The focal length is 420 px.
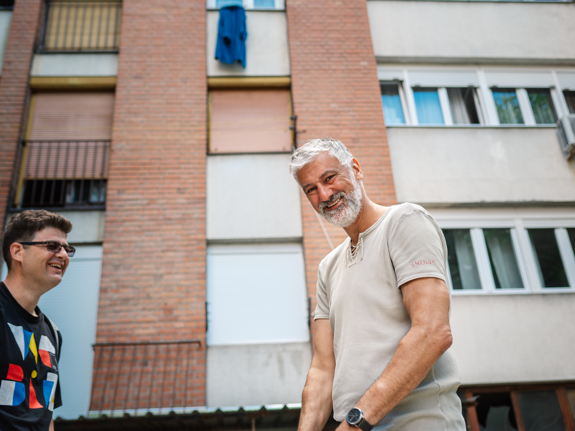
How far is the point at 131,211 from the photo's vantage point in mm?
6653

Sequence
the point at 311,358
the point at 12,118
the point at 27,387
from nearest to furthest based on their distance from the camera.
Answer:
the point at 27,387 < the point at 311,358 < the point at 12,118

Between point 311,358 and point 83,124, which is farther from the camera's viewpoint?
point 83,124

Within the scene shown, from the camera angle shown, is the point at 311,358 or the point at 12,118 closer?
the point at 311,358

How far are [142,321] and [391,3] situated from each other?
25.2ft

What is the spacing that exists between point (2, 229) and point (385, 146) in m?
6.42

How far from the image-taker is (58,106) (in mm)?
7577

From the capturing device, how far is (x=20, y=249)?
102 inches

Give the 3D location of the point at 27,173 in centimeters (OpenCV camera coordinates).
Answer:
(-447, -72, 712)

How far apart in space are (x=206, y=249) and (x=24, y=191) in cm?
336

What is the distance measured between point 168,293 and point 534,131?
281 inches

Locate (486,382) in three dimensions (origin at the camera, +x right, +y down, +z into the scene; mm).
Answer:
(2928, 2456, 6170)

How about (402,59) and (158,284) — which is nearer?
(158,284)

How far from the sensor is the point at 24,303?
243 centimetres

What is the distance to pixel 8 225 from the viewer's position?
8.85 ft

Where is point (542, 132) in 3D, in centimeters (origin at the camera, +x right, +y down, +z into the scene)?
(474, -154, 782)

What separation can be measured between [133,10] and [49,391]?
7598mm

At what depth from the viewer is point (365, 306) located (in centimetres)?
155

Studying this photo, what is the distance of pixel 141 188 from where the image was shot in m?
6.81

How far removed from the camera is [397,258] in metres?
1.50

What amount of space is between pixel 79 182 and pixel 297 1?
17.7 feet

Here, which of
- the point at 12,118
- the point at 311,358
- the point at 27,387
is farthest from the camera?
the point at 12,118

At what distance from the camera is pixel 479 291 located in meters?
6.81
